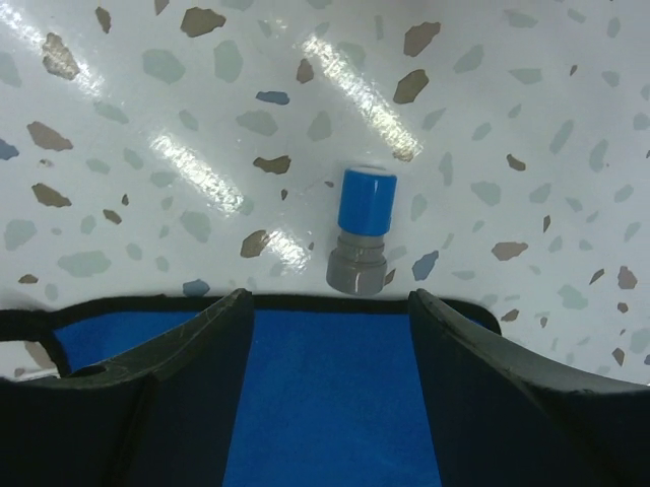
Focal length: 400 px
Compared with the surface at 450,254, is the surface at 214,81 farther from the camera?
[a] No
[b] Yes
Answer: a
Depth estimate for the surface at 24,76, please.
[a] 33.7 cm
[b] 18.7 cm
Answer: b
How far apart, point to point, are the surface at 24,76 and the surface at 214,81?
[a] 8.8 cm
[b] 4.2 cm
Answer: a
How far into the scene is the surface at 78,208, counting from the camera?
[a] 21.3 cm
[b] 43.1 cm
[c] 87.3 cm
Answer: a
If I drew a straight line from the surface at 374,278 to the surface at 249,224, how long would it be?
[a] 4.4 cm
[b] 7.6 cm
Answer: b
